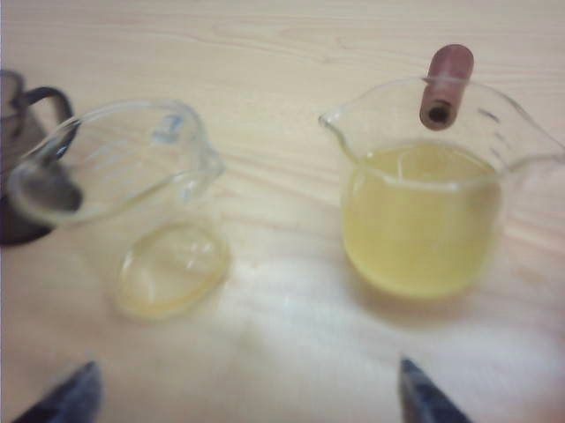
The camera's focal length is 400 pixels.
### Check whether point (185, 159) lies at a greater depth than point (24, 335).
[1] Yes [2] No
1

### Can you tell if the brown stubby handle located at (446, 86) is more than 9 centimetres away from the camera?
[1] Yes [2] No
1

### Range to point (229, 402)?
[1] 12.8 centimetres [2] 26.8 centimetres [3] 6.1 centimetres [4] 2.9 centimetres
1

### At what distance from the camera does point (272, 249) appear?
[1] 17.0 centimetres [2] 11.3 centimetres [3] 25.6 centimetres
1

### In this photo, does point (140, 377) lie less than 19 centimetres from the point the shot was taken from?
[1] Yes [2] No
1

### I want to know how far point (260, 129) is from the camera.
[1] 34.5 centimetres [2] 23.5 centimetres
2

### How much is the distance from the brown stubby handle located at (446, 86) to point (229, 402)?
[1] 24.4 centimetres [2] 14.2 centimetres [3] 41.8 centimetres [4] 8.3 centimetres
2

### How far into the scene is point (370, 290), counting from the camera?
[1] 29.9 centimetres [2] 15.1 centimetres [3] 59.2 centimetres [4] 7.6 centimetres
2

